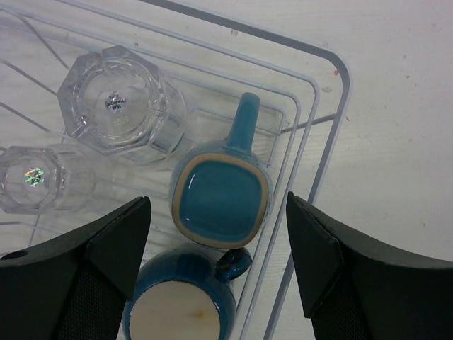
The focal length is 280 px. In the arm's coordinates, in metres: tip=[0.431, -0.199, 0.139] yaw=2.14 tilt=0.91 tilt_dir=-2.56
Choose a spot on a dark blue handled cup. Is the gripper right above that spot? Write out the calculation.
Dark blue handled cup: pixel (221, 197)
Going straight down, the gripper lands at: (215, 217)
Offset right in the picture ≈ 0.003 m
Offset up in the picture ≈ 0.011 m
Picture right, in the arm's axes = (cos(yaw), sin(yaw)) = (cos(2.14), sin(2.14)) = (-0.539, 0.842)
Picture up, in the arm's axes = (-sin(yaw), cos(yaw)) = (-0.842, -0.539)
Move = offset right · picture right + offset up · picture up = 0.003 · (-0.539, 0.842) + 0.011 · (-0.842, -0.539) = (-0.011, -0.003) m
Target = tip + move = (0.431, -0.199) + (-0.011, -0.003) = (0.420, -0.202) m
Distance to move = √((-0.011)² + (-0.003)²) = 0.011 m
Lined up (within 0.02 m)? 0.011 < 0.02, so yes
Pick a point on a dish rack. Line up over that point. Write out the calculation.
Dish rack: pixel (340, 71)
Going straight down, the gripper lands at: (215, 217)
Offset right in the picture ≈ 0.114 m
Offset up in the picture ≈ 0.130 m
Picture right, in the arm's axes = (cos(yaw), sin(yaw)) = (cos(2.14), sin(2.14)) = (-0.539, 0.842)
Picture up, in the arm's axes = (-sin(yaw), cos(yaw)) = (-0.842, -0.539)
Move = offset right · picture right + offset up · picture up = 0.114 · (-0.539, 0.842) + 0.130 · (-0.842, -0.539) = (-0.171, 0.026) m
Target = tip + move = (0.431, -0.199) + (-0.171, 0.026) = (0.260, -0.173) m
Distance to move = √((-0.171)² + 0.026²) = 0.173 m
Lined up before the move (within 0.02 m)? 0.173 ≥ 0.02, so no
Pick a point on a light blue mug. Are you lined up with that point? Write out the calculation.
Light blue mug: pixel (177, 312)
Going straight down, the gripper lands at: (215, 217)
Offset right in the picture ≈ -0.028 m
Offset up in the picture ≈ -0.068 m
Picture right, in the arm's axes = (cos(yaw), sin(yaw)) = (cos(2.14), sin(2.14)) = (-0.539, 0.842)
Picture up, in the arm's axes = (-sin(yaw), cos(yaw)) = (-0.842, -0.539)
Move = offset right · picture right + offset up · picture up = -0.028 · (-0.539, 0.842) + (-0.068) · (-0.842, -0.539) = (0.072, 0.013) m
Target = tip + move = (0.431, -0.199) + (0.072, 0.013) = (0.503, -0.186) m
Distance to move = √(0.072² + 0.013²) = 0.073 m
Lined up (within 0.02 m)? 0.073 ≥ 0.02, so no
